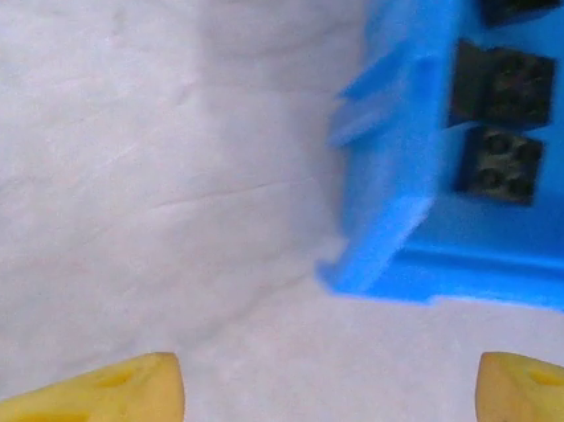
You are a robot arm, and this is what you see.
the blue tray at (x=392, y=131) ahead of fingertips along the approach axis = 6.6 cm
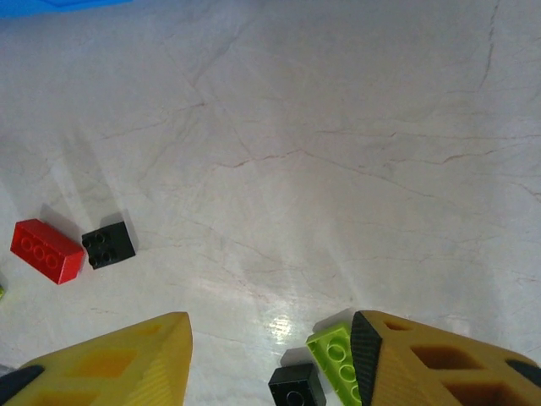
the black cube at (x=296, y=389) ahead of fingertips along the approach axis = 8.2 cm
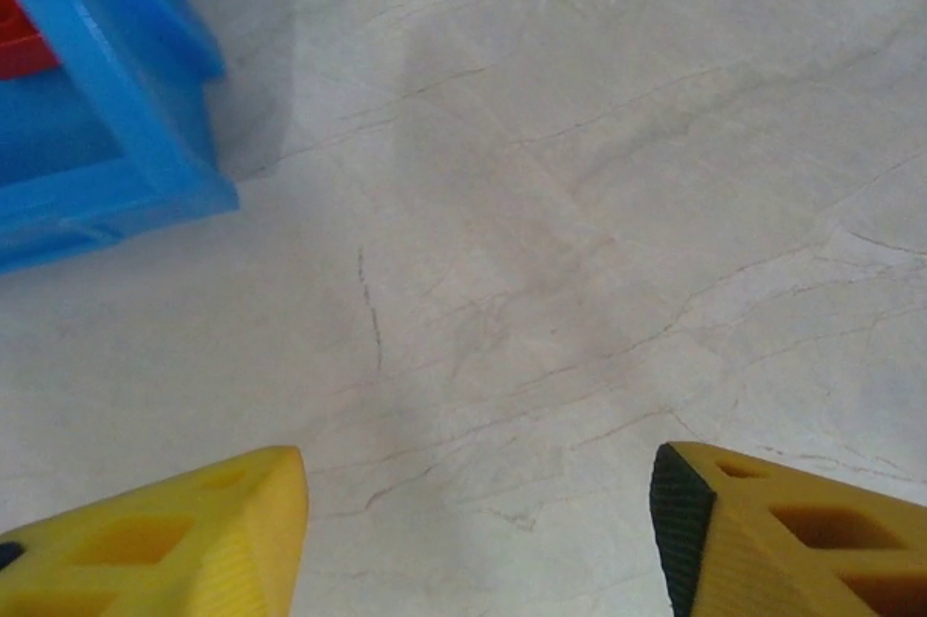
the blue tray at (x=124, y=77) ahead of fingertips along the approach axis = 7.7 cm
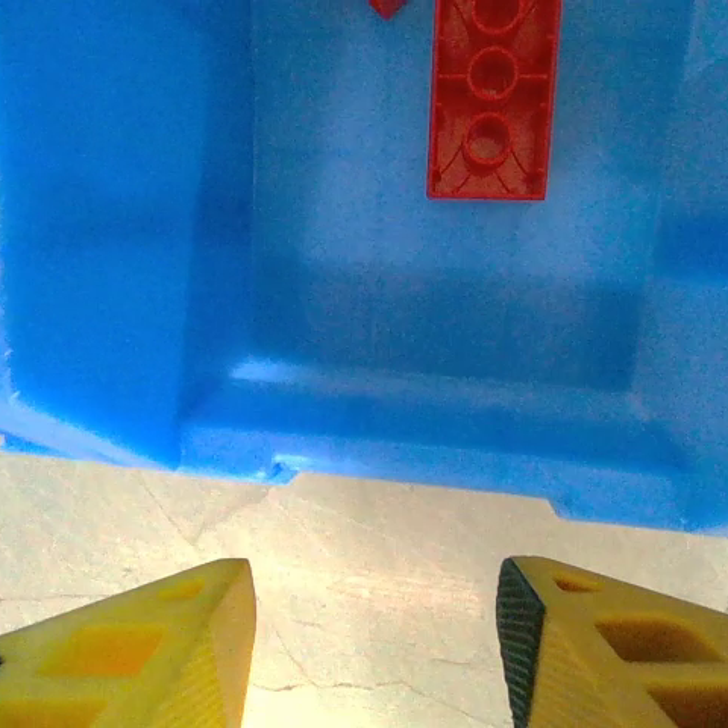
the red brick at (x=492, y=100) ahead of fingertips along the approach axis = 10.3 cm
